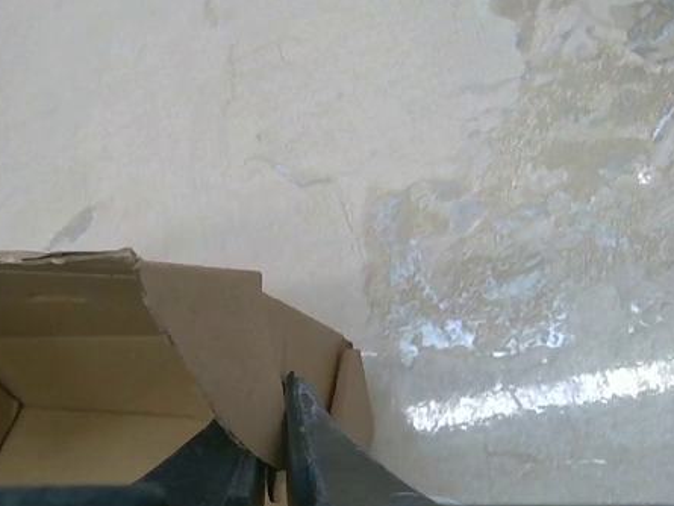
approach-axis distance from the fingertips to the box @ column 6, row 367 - 67 millimetres
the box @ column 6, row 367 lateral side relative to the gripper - left
